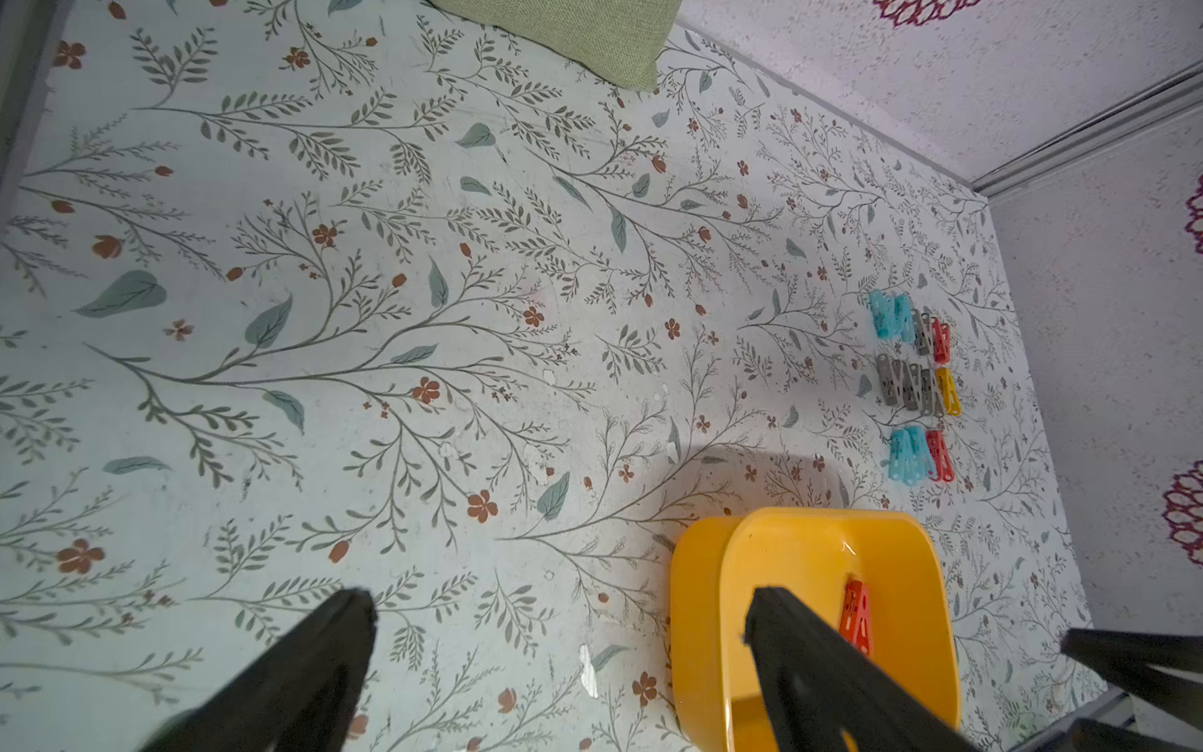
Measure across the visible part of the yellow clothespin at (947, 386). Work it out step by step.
Actual size ≈ 6.1 cm
Opposite edges: (942, 367), (955, 415)
Size in the image = sqrt((955 - 942)^2 + (415 - 367)^2) = 50 px
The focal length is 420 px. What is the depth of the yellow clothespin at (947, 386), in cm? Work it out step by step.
Depth = focal length * actual size / size in the image = 420 * 6.1 / 50 = 51.2 cm
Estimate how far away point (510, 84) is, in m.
0.34
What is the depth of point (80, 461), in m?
0.19
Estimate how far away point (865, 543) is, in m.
0.39
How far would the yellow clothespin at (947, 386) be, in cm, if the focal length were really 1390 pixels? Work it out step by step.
Depth = focal length * actual size / size in the image = 1390 * 6.1 / 50 = 169.6 cm
